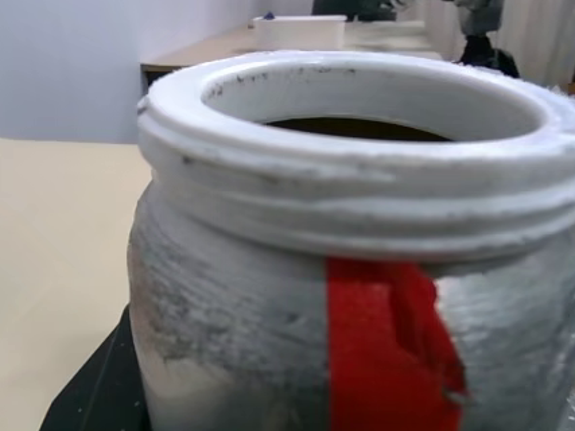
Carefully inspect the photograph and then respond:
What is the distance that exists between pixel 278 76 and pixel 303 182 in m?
0.02

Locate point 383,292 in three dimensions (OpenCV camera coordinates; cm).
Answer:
(1.0, 0.8, 5.4)

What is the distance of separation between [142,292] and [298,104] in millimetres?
31

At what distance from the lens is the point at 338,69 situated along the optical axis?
6.7 centimetres

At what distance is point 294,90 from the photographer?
68 millimetres

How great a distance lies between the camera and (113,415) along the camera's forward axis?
0.06m

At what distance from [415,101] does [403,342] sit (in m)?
0.03

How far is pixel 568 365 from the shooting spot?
0.06 m

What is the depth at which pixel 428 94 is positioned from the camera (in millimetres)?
68

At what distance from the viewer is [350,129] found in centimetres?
7.2

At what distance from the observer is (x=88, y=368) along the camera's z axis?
6.7cm

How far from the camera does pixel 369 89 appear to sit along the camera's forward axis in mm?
69

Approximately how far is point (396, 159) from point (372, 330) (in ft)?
0.06

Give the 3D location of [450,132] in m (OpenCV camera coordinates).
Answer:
(0.020, -0.010, 0.068)

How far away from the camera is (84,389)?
6.4cm

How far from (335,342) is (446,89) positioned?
3.4cm

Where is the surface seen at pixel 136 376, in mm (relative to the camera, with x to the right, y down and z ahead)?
(-19, 20, 65)
